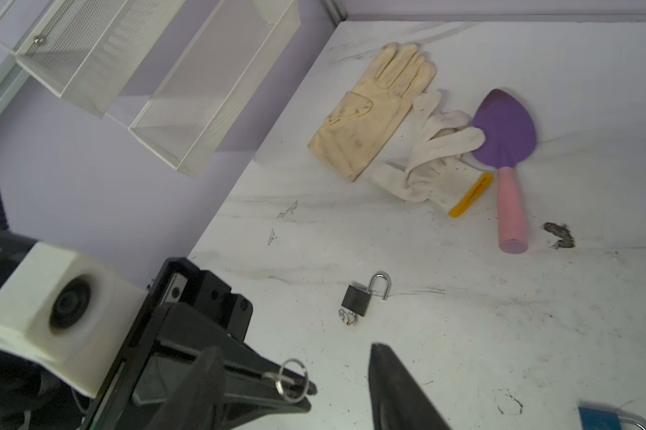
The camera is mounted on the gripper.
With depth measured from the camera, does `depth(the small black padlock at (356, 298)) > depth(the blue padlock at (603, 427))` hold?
Yes.
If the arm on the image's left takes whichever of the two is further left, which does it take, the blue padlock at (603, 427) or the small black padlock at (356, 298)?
The small black padlock.
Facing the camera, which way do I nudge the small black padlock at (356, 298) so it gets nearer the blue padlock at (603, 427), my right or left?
Left.
